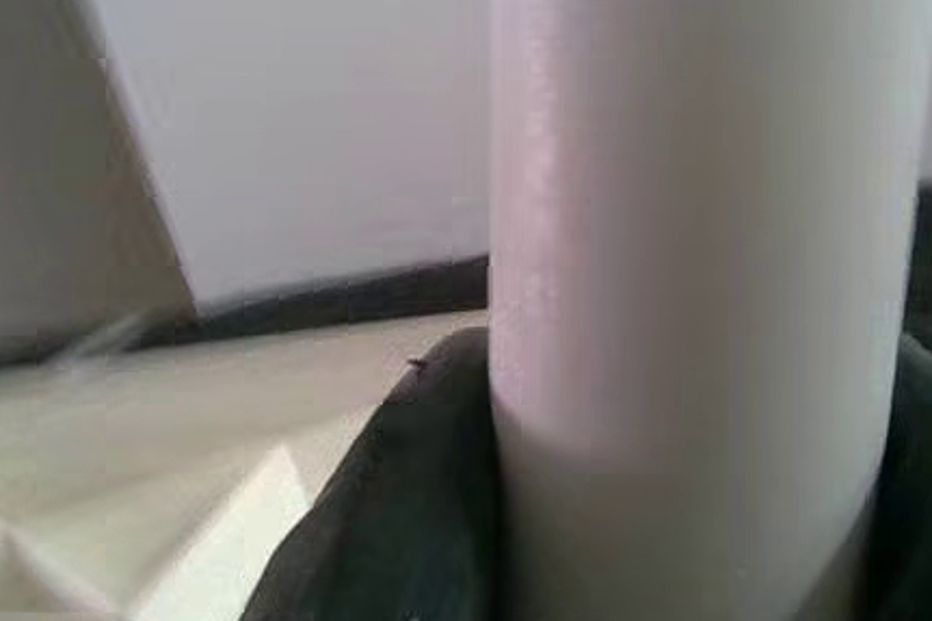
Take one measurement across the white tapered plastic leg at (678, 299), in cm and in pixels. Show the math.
Actual size ≈ 3.1 cm
Edges: (494, 298), (901, 302)
Apparent size = sqrt((901 - 494)^2 + (302 - 298)^2) = 407 px
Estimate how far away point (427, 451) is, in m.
0.067
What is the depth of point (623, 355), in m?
0.062
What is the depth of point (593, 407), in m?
0.064
